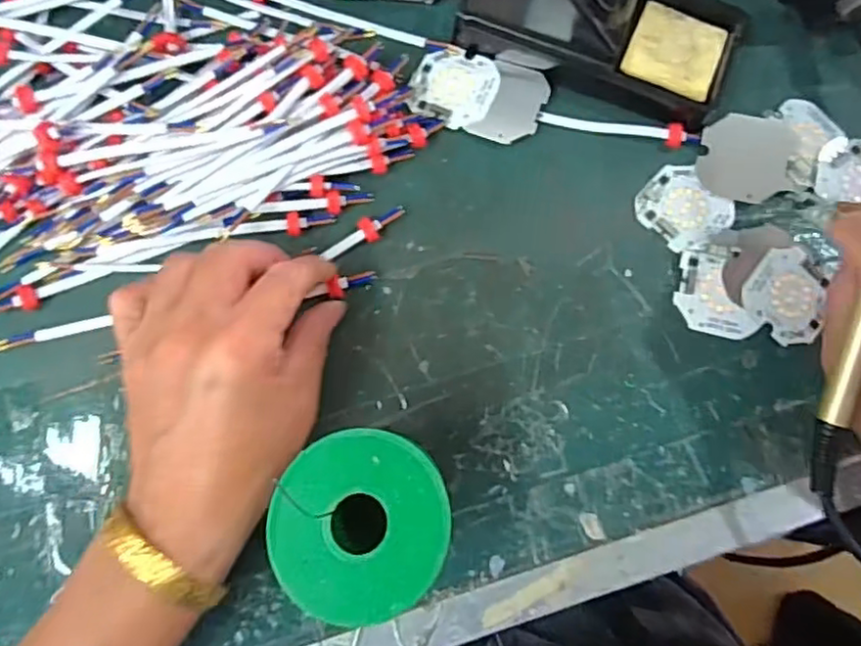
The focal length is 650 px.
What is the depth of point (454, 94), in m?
0.366
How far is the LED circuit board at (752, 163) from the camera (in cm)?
35.8
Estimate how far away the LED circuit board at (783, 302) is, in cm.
33.8
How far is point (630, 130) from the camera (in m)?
0.361
